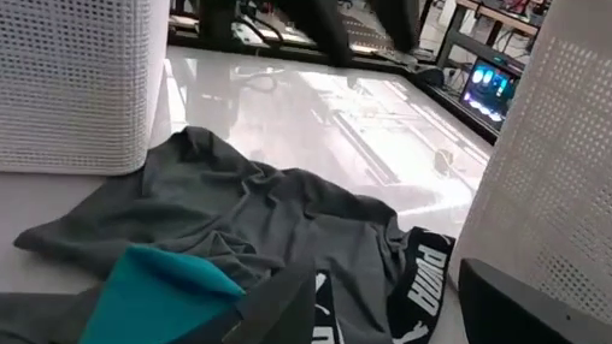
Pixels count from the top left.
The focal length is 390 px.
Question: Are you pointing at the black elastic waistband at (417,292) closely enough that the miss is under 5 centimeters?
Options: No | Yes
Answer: No

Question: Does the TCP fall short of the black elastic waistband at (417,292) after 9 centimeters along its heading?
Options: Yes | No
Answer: Yes

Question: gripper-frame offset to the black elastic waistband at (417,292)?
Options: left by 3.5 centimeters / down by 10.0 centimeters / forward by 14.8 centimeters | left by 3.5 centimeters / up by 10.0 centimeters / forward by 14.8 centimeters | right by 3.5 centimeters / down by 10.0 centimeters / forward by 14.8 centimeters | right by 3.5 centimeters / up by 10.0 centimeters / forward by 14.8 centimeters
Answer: right by 3.5 centimeters / down by 10.0 centimeters / forward by 14.8 centimeters

